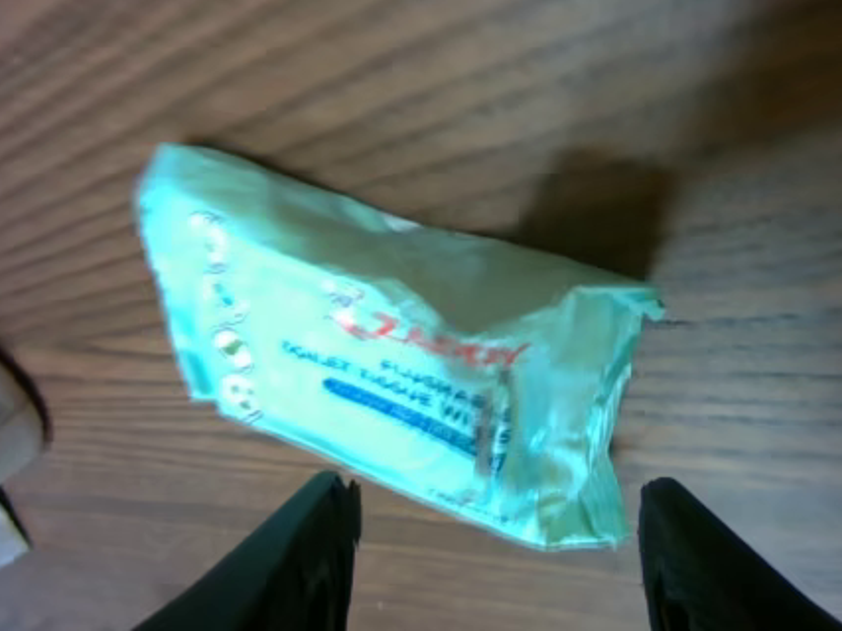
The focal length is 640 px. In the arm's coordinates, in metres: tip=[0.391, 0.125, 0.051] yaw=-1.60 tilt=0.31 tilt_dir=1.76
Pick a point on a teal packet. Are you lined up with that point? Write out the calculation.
Teal packet: pixel (415, 346)
Where the gripper would land: (560, 388)
Gap right in the picture ~ -0.028 m
Gap up in the picture ~ 0.004 m
Picture right, in the arm's axes = (cos(yaw), sin(yaw)) = (cos(-1.60), sin(-1.60)) = (-0.029, -1.000)
Picture up, in the arm's axes = (-sin(yaw), cos(yaw)) = (1.000, -0.029)
Move = gap right * picture right + gap up * picture up = -0.028 * (-0.029, -1.000) + 0.004 * (1.000, -0.029) = (0.005, 0.028) m
Goal = tip + move = (0.391, 0.125) + (0.005, 0.028) = (0.396, 0.153) m
Distance to move = sqrt(0.005**2 + 0.028**2) = 0.028 m
Lined up (within 0.02 m)? 0.028 >= 0.02, so no
